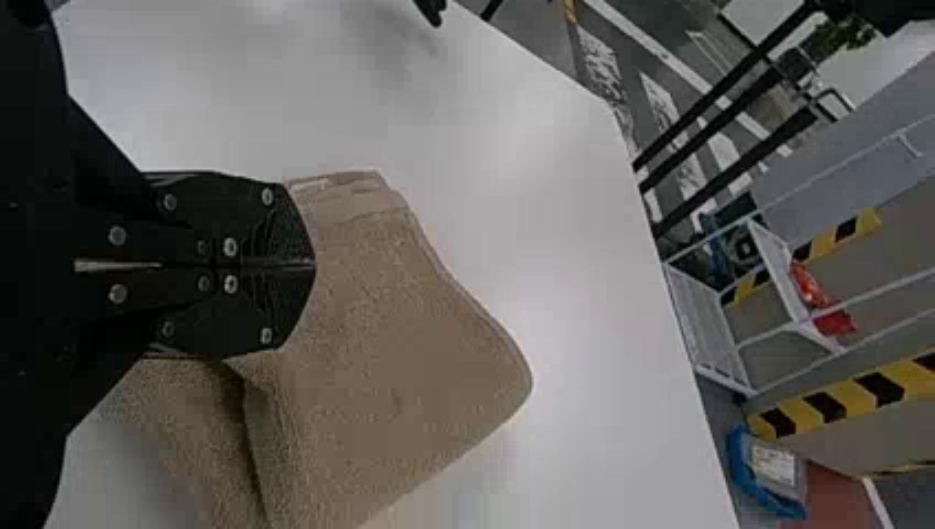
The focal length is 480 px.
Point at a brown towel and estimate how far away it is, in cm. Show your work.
Location: (393, 380)
Opposite edges: (245, 420), (442, 268)
Size in pixels = √((442 − 245)² + (420 − 268)²) = 249 px
Actual size ≈ 14.6 cm
Distance = focal length × actual size ÷ size in pixels = 480 × 14.6 ÷ 249 = 28.1 cm
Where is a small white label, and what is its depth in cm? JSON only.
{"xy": [775, 461], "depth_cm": 174.3}
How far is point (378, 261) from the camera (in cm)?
30.0
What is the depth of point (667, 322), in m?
0.518
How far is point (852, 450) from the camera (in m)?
2.028
